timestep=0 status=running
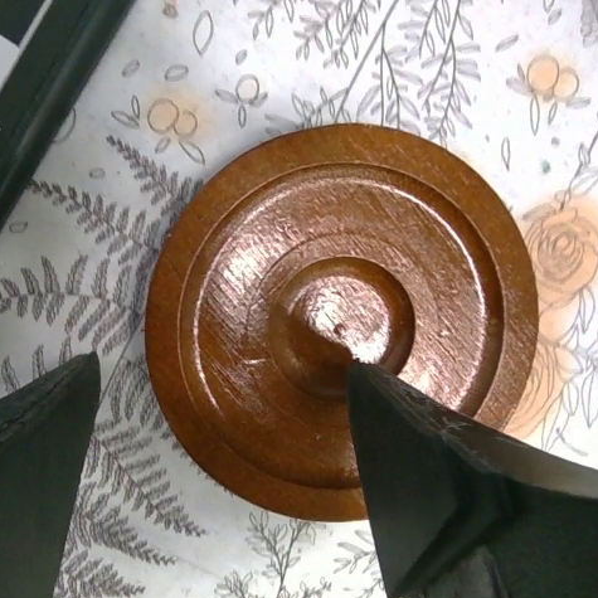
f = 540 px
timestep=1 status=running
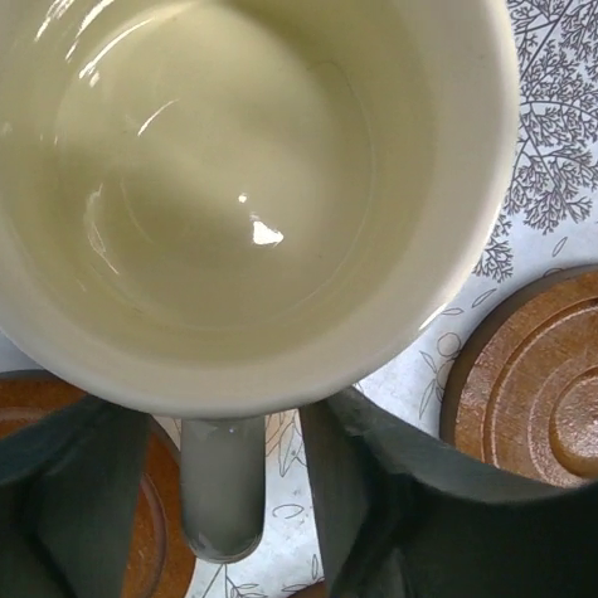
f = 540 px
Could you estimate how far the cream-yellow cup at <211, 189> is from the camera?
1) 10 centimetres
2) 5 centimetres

1)

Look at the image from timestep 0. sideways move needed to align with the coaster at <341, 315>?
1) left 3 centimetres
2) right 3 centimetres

2)

